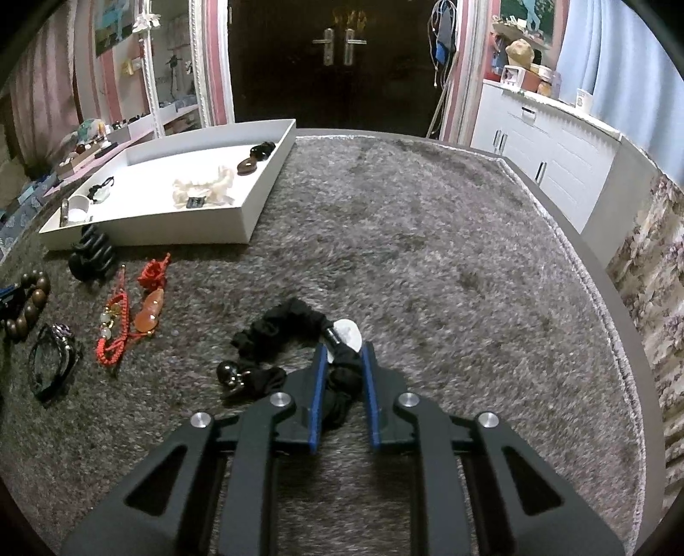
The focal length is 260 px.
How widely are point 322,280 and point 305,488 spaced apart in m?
0.120

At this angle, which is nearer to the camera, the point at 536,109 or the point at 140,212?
the point at 140,212

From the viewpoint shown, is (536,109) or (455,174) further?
(536,109)

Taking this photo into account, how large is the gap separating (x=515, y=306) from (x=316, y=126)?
181.3 centimetres

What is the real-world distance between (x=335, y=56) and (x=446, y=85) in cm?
73.3

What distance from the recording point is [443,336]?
0.141m

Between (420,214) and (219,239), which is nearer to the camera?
(219,239)

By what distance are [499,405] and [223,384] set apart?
0.470 feet

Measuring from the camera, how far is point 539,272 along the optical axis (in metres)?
0.181

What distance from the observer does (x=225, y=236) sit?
0.595ft

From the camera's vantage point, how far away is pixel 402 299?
159 millimetres

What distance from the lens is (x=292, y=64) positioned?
1.241 meters

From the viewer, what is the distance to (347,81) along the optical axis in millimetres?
1336

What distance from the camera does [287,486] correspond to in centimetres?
8.6

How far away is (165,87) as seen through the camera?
1123 millimetres

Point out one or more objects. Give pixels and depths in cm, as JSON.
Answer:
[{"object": "orange pendant", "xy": [149, 312], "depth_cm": 13.8}, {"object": "round white stone", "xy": [348, 332], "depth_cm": 13.0}]

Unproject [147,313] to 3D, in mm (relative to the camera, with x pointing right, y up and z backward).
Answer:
(-129, -21, -138)

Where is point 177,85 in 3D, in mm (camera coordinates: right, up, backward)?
(-1207, 1429, -1226)
